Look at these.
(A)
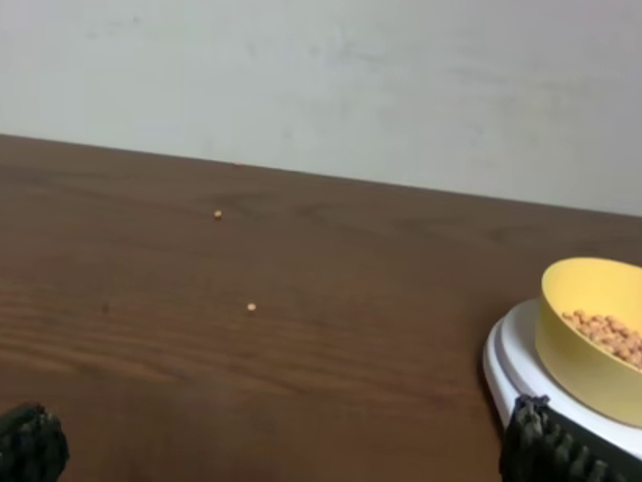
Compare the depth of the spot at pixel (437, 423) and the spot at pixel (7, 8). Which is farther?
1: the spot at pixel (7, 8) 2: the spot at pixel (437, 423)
1
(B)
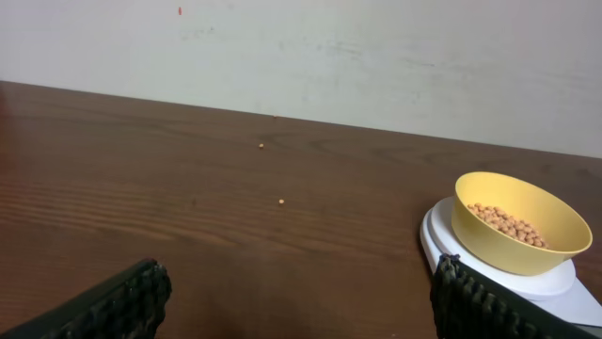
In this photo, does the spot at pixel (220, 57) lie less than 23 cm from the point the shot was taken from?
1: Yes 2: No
2
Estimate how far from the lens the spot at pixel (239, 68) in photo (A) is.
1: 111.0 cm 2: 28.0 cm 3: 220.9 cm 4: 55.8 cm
4
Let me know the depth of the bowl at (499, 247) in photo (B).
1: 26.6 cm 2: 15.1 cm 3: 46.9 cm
1
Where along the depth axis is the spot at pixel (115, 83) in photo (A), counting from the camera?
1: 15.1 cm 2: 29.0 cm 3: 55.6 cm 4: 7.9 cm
3
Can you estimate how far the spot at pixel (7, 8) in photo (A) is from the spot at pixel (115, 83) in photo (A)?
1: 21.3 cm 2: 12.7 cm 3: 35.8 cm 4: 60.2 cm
2
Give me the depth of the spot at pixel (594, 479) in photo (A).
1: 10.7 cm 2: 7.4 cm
2
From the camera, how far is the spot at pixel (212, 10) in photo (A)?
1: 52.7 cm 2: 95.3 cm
1
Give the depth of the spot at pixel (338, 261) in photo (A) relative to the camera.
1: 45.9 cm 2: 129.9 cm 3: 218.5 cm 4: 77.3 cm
1
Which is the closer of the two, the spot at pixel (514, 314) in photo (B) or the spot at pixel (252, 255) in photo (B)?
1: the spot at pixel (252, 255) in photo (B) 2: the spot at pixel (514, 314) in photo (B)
2
